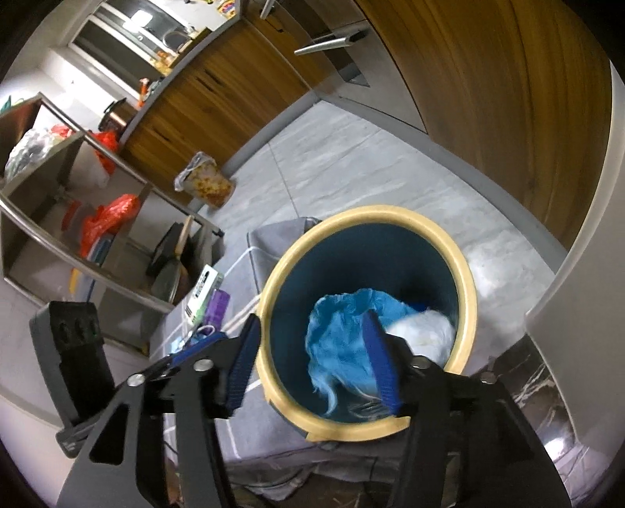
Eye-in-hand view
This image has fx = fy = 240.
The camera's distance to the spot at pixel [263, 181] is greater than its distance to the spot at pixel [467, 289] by 0.959 m.
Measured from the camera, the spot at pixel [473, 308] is 0.160 m away.
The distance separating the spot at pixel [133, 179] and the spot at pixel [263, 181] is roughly 0.977 m.
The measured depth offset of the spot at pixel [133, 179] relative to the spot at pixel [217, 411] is 1.152 m.
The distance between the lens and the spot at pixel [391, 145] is 0.704 m.
